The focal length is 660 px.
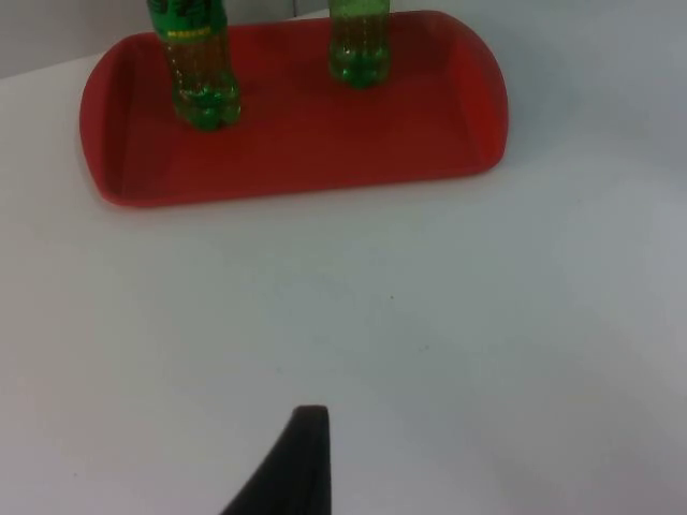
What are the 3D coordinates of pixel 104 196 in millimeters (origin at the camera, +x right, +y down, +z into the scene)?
(-195, -58, 531)

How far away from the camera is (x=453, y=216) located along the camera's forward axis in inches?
21.37

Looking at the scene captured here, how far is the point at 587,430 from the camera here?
0.420 m

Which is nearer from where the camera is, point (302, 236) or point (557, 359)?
point (557, 359)

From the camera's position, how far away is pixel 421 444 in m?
0.414

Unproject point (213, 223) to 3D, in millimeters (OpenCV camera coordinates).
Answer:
(-110, -37, 539)

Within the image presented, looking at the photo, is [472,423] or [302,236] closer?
[472,423]

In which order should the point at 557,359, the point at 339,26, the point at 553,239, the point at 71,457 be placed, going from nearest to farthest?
the point at 71,457 < the point at 557,359 < the point at 553,239 < the point at 339,26

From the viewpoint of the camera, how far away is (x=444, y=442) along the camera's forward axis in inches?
16.36

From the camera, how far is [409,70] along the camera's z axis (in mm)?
667

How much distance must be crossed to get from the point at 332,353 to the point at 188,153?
0.244m

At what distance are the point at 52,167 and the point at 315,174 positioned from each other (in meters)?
0.231

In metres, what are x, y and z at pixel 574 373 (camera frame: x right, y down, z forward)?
(0.153, 0.071, 0.447)

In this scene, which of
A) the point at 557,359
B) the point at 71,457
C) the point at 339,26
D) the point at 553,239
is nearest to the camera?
the point at 71,457

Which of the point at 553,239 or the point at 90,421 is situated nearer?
the point at 90,421

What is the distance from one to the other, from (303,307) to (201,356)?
8.0cm

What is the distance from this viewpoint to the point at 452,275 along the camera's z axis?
50.2cm

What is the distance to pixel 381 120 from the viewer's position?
617 millimetres

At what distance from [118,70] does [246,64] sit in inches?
4.88

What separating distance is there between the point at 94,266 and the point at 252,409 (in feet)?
0.592

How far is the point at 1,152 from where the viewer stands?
1.957 feet

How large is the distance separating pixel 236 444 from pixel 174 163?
272 mm

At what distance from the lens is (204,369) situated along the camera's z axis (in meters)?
0.450
